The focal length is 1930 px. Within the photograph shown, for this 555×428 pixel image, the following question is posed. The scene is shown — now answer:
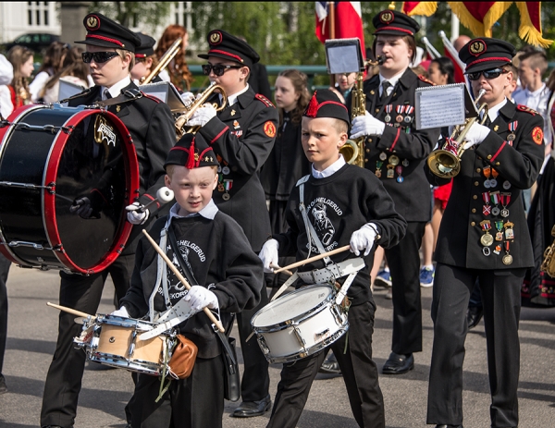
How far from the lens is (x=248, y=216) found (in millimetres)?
11225

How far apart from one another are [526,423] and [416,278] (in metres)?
2.11

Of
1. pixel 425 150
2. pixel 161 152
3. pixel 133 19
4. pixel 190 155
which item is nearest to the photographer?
pixel 190 155

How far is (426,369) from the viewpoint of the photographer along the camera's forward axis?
12465 millimetres

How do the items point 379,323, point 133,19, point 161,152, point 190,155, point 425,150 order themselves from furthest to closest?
1. point 133,19
2. point 379,323
3. point 425,150
4. point 161,152
5. point 190,155

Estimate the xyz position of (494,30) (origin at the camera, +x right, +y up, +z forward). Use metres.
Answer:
(5.50, 4.64, 48.86)

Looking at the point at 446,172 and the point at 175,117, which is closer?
the point at 446,172

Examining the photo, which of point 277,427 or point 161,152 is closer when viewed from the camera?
point 277,427

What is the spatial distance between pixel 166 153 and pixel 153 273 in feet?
6.63

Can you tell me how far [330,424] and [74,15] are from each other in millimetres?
24059

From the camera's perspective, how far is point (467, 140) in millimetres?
9585

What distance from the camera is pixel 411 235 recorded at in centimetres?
1235

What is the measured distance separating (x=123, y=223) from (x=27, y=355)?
3578 millimetres

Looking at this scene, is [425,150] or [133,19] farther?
[133,19]

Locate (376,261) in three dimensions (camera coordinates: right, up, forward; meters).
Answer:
(0.73, -0.35, 14.20)

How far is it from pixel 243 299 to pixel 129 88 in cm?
270

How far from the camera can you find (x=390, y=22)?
12.5m

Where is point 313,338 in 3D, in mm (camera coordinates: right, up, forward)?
(152, -532, 8217)

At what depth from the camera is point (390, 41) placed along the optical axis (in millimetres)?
12556

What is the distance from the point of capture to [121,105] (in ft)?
33.6

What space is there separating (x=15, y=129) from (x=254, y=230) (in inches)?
95.4

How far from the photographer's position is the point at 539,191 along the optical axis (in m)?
14.8

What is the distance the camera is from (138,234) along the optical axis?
33.8 feet
